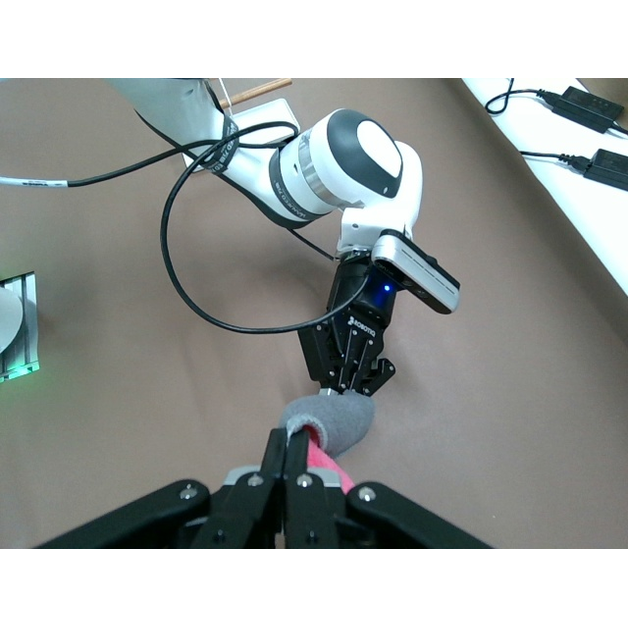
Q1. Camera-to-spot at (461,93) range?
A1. The camera sees the spot at (461,93) at a depth of 801 millimeters.

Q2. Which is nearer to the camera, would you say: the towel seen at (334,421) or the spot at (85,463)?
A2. Looking at the towel seen at (334,421) and the spot at (85,463), the camera sits closer to the towel seen at (334,421).

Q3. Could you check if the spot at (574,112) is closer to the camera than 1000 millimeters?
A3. yes

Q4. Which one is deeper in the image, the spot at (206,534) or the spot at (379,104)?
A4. In this photo, of the spot at (379,104) and the spot at (206,534), the more distant one is the spot at (379,104).

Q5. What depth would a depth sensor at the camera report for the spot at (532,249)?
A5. From the lens, the spot at (532,249) is about 643 millimeters away.

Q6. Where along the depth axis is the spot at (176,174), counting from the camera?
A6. The estimated depth of the spot at (176,174) from the camera is 767 millimeters.

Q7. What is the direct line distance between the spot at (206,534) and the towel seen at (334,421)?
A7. The distance separating the spot at (206,534) and the towel seen at (334,421) is roughly 143 millimeters.

